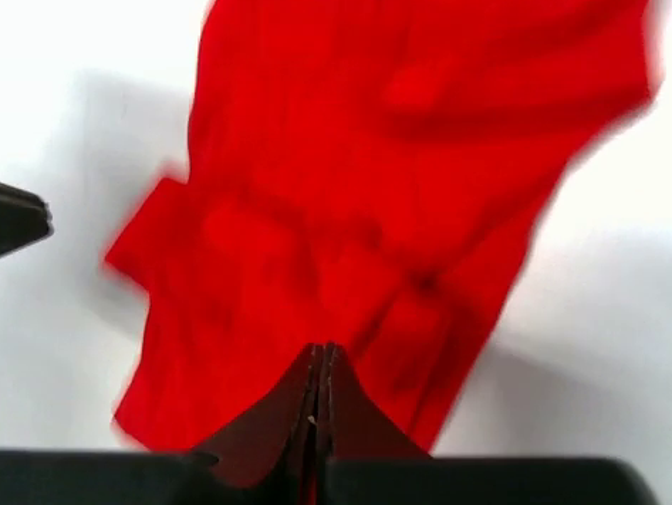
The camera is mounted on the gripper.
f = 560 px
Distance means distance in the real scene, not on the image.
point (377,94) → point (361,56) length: 0.02 meters.
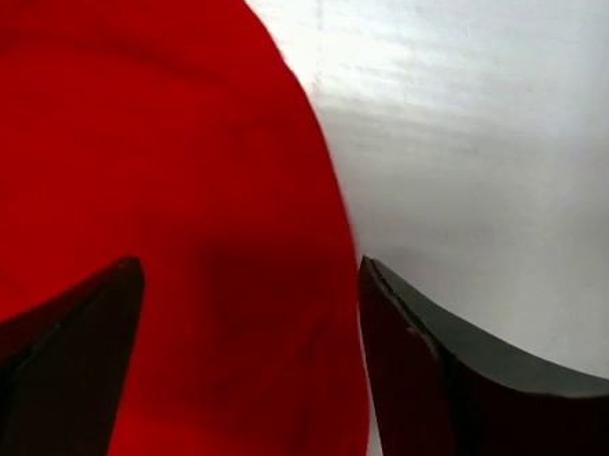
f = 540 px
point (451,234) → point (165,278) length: 0.10 meters.
